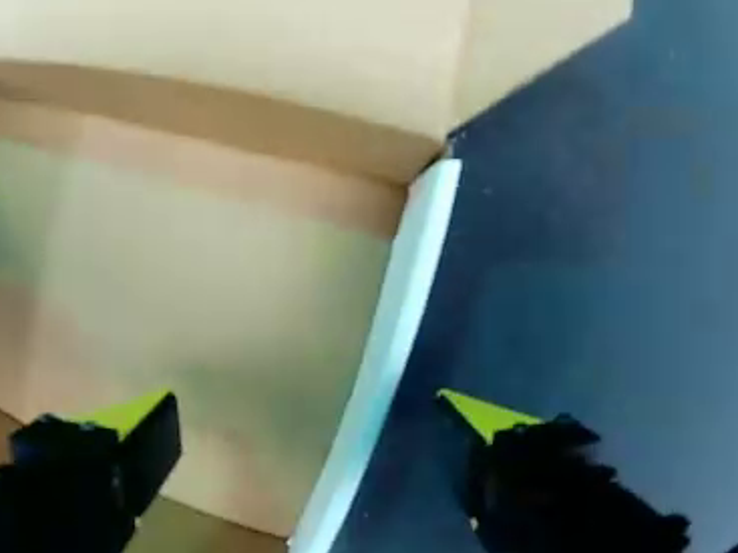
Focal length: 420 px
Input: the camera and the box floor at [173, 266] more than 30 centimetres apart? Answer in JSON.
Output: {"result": false}
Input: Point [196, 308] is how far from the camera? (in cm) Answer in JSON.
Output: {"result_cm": 13.0}
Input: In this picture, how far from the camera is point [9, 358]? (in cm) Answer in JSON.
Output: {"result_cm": 12.2}
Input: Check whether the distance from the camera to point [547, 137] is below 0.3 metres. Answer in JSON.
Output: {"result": true}
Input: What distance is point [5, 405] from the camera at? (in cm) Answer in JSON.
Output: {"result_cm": 12.2}
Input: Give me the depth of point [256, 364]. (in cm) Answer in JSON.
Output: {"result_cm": 13.2}
